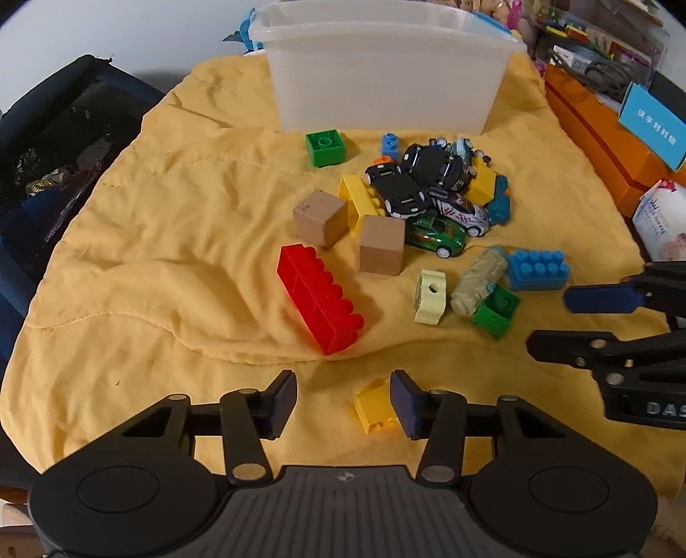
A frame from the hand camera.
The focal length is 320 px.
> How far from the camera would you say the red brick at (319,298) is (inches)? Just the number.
7.6
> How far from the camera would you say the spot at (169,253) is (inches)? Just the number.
9.4
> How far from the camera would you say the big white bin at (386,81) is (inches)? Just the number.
10.3
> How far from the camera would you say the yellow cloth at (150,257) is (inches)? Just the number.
9.4
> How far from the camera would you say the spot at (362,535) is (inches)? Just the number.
1.7
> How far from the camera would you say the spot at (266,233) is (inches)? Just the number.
9.9
